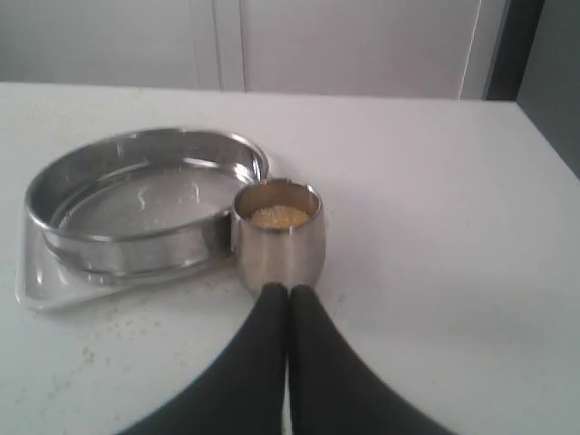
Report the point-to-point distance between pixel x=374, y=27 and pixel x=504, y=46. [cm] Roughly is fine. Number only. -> 30
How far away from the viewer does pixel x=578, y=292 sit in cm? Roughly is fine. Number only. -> 38
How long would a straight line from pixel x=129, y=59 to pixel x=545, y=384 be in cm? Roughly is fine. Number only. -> 117
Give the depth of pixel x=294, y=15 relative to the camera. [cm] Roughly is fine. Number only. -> 110
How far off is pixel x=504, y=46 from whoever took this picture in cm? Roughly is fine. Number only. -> 105
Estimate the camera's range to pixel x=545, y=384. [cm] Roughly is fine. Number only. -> 31
